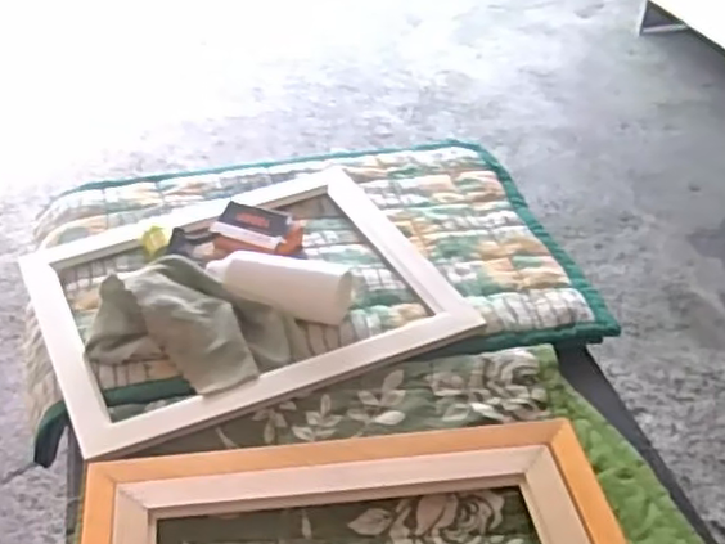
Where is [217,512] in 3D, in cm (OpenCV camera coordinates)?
(-14.1, 23.5, 81.0)

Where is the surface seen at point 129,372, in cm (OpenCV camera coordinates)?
(-26.9, 11.6, 95.2)

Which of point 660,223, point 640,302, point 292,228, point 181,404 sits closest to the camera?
point 181,404

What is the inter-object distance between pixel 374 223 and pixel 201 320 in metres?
0.322

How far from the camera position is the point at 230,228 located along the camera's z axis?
3.642 feet

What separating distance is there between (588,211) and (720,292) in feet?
1.491

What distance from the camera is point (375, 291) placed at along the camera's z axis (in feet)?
3.523

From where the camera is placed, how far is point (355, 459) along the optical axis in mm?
867

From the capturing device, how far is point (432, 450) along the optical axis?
882 millimetres

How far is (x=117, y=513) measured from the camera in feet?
2.563

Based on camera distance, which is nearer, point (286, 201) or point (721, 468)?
point (286, 201)

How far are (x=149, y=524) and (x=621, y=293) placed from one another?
1.876 metres

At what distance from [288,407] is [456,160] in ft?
1.851

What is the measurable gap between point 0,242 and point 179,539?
6.458 feet

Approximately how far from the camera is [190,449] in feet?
2.880

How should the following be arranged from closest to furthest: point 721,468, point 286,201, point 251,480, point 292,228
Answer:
point 251,480
point 292,228
point 286,201
point 721,468

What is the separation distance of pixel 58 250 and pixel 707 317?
5.901 ft

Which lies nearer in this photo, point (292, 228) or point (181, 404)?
point (181, 404)

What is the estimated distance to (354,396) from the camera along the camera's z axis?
93.8cm

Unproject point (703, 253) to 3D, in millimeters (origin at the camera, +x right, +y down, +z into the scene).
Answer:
(934, -45, 2553)

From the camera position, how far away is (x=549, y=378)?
0.966 metres

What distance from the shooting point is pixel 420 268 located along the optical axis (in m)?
1.115

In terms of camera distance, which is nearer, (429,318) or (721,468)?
(429,318)
